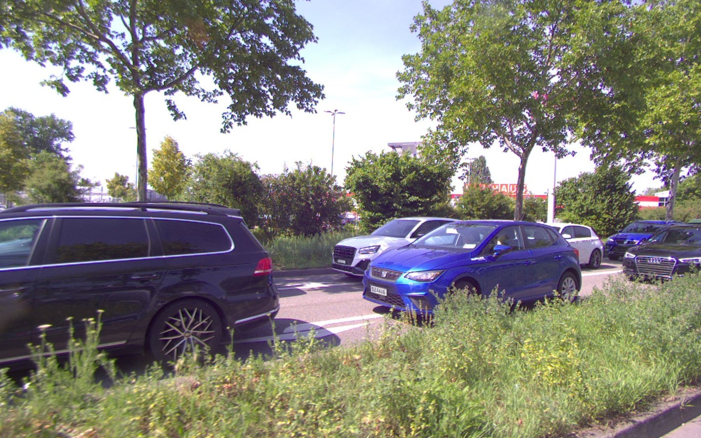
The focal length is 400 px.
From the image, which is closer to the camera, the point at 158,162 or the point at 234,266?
the point at 234,266

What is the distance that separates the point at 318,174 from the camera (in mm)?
20366

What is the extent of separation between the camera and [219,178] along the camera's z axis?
16410mm

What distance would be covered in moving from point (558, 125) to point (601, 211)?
22282 mm

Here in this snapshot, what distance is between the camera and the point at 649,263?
32.5 feet

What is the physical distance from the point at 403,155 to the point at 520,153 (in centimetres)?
652

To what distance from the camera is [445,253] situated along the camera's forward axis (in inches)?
227

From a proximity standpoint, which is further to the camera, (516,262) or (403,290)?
(516,262)

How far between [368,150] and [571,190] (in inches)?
895

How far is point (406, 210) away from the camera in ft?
71.2

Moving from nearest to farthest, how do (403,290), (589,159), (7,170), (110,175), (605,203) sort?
(403,290) → (7,170) → (589,159) → (605,203) → (110,175)

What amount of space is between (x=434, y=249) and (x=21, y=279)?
485 cm

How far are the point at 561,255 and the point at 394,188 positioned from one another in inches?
570

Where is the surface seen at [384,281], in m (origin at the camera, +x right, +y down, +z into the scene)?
(0.48, 0.86, 5.72)

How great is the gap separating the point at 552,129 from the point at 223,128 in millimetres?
15868

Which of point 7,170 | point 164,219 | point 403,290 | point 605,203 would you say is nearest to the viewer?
point 164,219

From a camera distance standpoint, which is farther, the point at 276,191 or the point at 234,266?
the point at 276,191

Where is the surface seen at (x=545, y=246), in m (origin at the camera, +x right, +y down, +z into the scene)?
(3.24, 0.44, 6.79)

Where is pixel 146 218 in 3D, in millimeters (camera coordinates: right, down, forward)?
(-1941, -7, 3757)

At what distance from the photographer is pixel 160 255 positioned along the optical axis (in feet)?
12.2

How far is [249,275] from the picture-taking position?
4203 mm

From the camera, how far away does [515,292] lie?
247 inches

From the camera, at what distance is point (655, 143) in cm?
2308
